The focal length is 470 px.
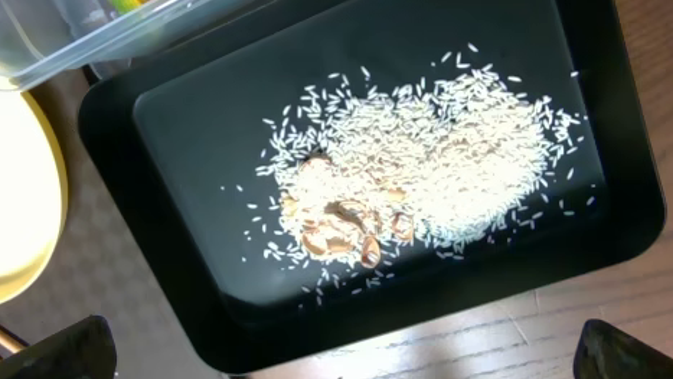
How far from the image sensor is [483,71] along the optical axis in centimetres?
25.5

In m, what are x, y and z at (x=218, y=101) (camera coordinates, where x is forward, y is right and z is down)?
(0.276, -0.070, -0.052)

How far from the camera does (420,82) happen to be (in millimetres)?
260

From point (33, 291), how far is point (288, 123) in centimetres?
22.2

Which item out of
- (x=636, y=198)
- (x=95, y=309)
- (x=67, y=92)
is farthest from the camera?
(x=95, y=309)

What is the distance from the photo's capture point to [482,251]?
28.5 centimetres

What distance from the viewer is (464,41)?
0.826 ft

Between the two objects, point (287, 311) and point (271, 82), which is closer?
point (271, 82)

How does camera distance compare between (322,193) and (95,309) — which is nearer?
(322,193)

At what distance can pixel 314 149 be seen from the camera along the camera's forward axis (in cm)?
27.7

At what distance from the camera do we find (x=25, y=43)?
20.9 centimetres

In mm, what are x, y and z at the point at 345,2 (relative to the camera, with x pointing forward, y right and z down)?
(253, 5, -102)

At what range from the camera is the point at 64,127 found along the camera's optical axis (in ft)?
0.956

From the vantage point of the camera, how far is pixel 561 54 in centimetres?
24.9

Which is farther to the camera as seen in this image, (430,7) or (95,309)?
(95,309)

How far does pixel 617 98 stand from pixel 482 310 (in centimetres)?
14.8

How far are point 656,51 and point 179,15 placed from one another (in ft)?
0.790

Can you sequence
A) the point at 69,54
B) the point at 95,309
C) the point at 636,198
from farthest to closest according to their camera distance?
1. the point at 95,309
2. the point at 636,198
3. the point at 69,54

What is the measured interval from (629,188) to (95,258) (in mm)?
331

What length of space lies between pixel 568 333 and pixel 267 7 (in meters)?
0.271

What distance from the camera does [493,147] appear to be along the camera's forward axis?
265mm

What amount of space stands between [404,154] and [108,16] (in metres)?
0.188

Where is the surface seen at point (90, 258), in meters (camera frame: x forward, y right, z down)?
(0.315, -0.166, 0.047)
